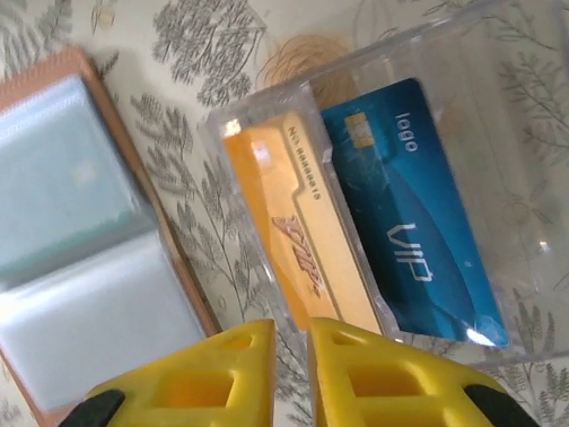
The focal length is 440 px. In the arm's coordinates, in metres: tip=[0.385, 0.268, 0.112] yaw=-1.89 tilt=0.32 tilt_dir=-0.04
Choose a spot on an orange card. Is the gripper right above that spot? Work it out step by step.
Orange card: at (300, 228)
Spot straight below the gripper: (305, 248)
Offset right in the picture ≈ -0.001 m
Offset up in the picture ≈ 0.007 m
Picture right, in the arm's axes = (cos(yaw), sin(yaw)) = (cos(-1.89), sin(-1.89)) = (-0.314, -0.949)
Picture up, in the arm's axes = (-sin(yaw), cos(yaw)) = (0.949, -0.314)
Move = offset right * picture right + offset up * picture up = -0.001 * (-0.314, -0.949) + 0.007 * (0.949, -0.314) = (0.007, -0.001) m
New position = tip + move = (0.385, 0.268) + (0.007, -0.001) = (0.392, 0.267) m
Length of the move = sqrt(0.007^2 + (-0.001)^2) = 0.007 m
Lined up (within 0.02 m)? 0.007 < 0.02, so yes
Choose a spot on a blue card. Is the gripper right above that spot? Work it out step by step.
Blue card: at (419, 228)
Spot straight below the gripper: (305, 248)
Offset right in the picture ≈ 0.036 m
Offset up in the picture ≈ 0.011 m
Picture right, in the arm's axes = (cos(yaw), sin(yaw)) = (cos(-1.89), sin(-1.89)) = (-0.314, -0.949)
Picture up, in the arm's axes = (-sin(yaw), cos(yaw)) = (0.949, -0.314)
Move = offset right * picture right + offset up * picture up = 0.036 * (-0.314, -0.949) + 0.011 * (0.949, -0.314) = (-0.001, -0.038) m
New position = tip + move = (0.385, 0.268) + (-0.001, -0.038) = (0.384, 0.230) m
Length of the move = sqrt((-0.001)^2 + (-0.038)^2) = 0.038 m
Lined up (within 0.02 m)? 0.038 >= 0.02, so no
